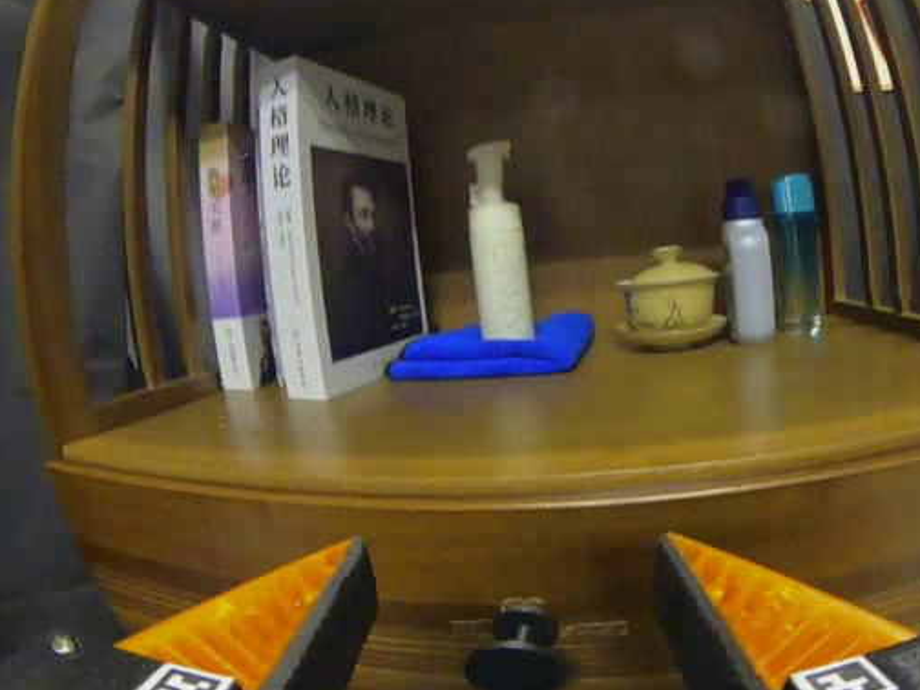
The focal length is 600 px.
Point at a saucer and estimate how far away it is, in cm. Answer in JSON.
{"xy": [659, 340], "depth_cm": 43.5}
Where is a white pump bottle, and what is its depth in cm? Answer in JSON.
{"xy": [497, 227], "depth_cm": 46.9}
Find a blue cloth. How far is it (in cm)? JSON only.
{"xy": [457, 355], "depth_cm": 42.8}
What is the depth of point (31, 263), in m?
0.258
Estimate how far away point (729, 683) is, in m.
0.078
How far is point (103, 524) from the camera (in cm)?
25.1
